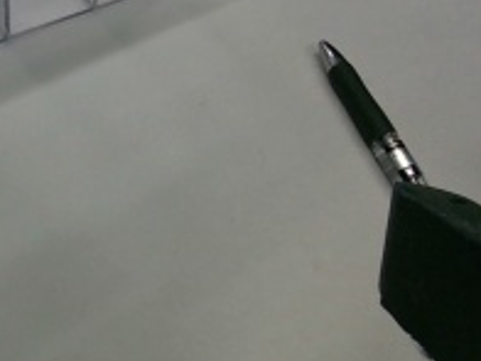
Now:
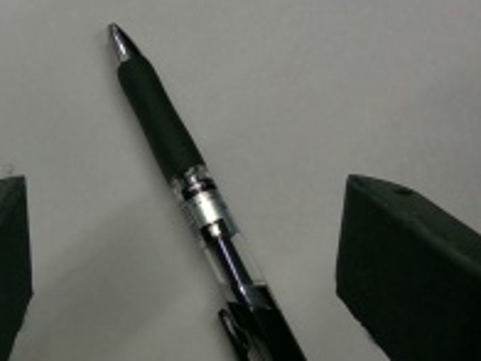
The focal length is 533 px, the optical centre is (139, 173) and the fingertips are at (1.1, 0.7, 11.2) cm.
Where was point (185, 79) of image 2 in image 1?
[371, 82]
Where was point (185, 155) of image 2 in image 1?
[383, 125]
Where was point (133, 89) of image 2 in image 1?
[341, 83]
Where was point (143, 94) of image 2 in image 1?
[350, 86]
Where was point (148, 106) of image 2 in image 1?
[354, 94]
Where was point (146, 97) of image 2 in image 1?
[352, 87]
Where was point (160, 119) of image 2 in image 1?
[364, 102]
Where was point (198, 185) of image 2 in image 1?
[394, 144]
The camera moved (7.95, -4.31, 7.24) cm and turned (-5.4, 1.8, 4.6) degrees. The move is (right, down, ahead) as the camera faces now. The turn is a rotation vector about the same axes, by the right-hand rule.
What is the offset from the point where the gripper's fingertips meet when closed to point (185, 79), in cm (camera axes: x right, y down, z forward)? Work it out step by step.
Same point in image 1: (371, 82)
Lens distortion: small
With the camera's turn undone = (371, 82) rotated by (5.4, -1.8, -4.6) degrees = (346, 13)
Parallax in x = 346 - 185 = 161 px
Pixels from centre = 346 - 139 = 207 px
Depth = (focal length * move right - pixels from centre * move ahead) / parallax = (533 * 7.95 - 207 * 7.24) / 161 = (4237.35 - 1498.68) / 161 = 2738.67 / 161 = 17.0 cm
Right of the camera = (x - centre x) * depth / focal length = (185 - 139) * 17.0 / 533 = 1.5 cm
Down from the camera = (y - centre y) * depth / focal length = (79 - 173) * 17.0 / 533 = -3.0 cm
From the fingertips = (right, down, depth) - fingertips = (1.5, -3.0, 17.0) - (1.1, 0.7, 11.2) = (0.4, -3.7, 5.8) cm
Between the fingers? no
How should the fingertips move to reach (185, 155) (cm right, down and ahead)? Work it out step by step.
Same point in image 1: (383, 125)
Lens distortion: small
With the camera's turn undone = (383, 125) rotated by (5.4, -1.8, -4.6) degrees = (360, 56)
Parallax in x = 360 - 185 = 175 px
Pixels from centre = 360 - 139 = 221 px
Depth = (focal length * move right - pixels from centre * move ahead) / parallax = (533 * 7.95 - 221 * 7.24) / 175 = (4237.35 - 1600.04) / 175 = 2637.31 / 175 = 15.1 cm
Right of the camera = (x - centre x) * depth / focal length = (185 - 139) * 15.1 / 533 = 1.3 cm
Down from the camera = (y - centre y) * depth / focal length = (155 - 173) * 15.1 / 533 = -0.5 cm
From the fingertips = (right, down, depth) - fingertips = (1.3, -0.5, 15.1) - (1.1, 0.7, 11.2) = (0.2, -1.2, 3.9) cm
Between the fingers? no
